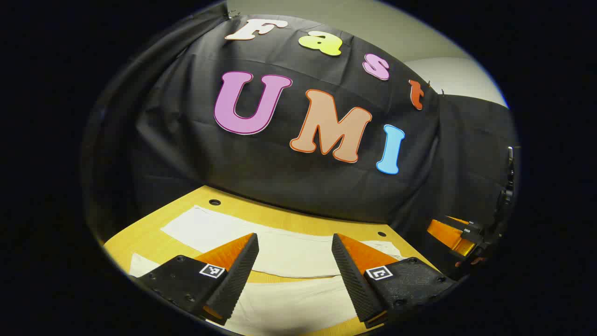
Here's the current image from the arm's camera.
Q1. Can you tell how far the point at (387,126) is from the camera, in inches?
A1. About 21.7 in.

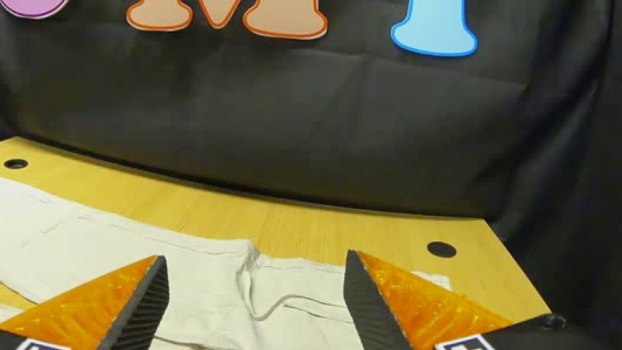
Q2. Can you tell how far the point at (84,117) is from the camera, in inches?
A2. About 23.8 in.

